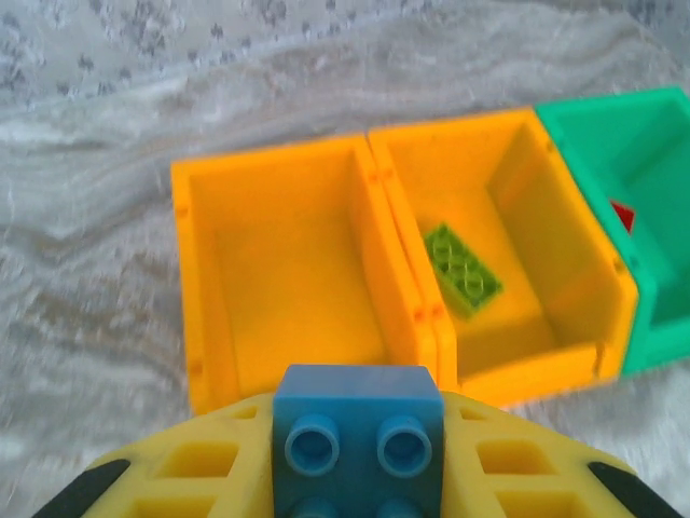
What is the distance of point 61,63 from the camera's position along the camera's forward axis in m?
0.348

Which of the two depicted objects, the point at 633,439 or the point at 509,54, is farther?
the point at 509,54

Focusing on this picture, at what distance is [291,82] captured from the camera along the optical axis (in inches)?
15.27

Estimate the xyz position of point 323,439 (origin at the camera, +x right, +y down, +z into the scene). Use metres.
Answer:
(-0.005, 0.031, 0.074)

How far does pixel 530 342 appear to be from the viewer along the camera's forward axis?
295mm

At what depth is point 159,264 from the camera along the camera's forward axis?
0.302 m

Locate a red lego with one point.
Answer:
(622, 214)

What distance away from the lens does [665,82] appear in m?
0.428

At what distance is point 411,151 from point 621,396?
0.221 m

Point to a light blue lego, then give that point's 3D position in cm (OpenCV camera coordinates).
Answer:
(357,432), at (0.1, 2.9, 7.1)

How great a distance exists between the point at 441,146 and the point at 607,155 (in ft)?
0.510

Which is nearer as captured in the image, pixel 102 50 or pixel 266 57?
pixel 102 50

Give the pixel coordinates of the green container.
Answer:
[658,313]

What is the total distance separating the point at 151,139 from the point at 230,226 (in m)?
0.123

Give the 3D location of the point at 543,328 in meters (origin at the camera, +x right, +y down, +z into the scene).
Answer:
(0.138, 0.049, 0.300)

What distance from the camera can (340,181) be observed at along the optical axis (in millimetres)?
284

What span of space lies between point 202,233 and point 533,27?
41.9 cm

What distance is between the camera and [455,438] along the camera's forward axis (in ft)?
0.226

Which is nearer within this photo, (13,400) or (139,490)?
(139,490)

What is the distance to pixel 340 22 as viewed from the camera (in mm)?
435
